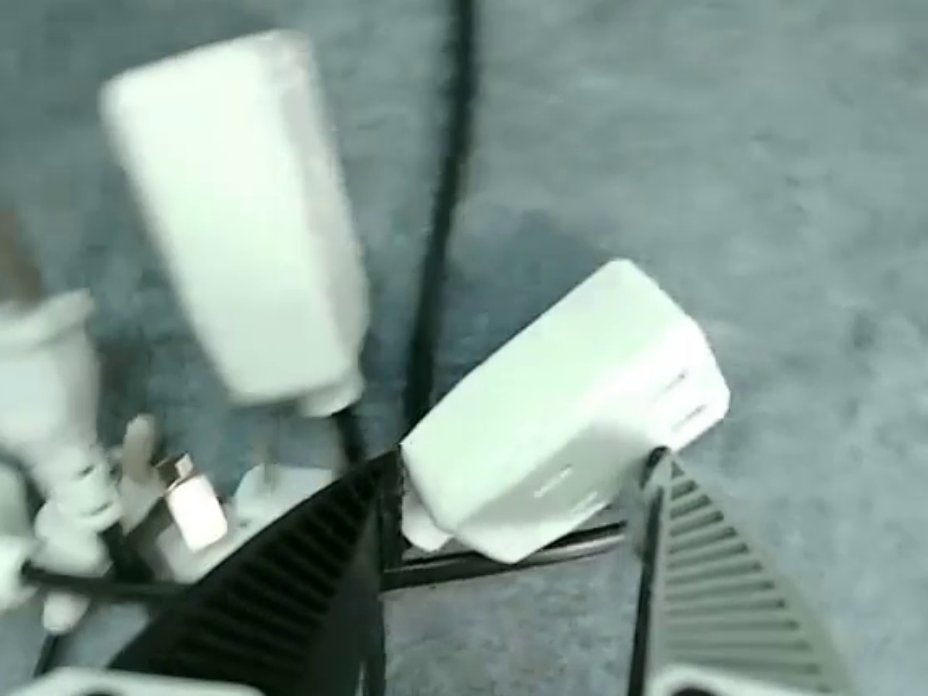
approx. length of the white socket: 5.6 cm.
the long white block length: 4.8 cm.
the long white block at [240, 218] distance from the white plug at [12, 334]: 3.7 cm.
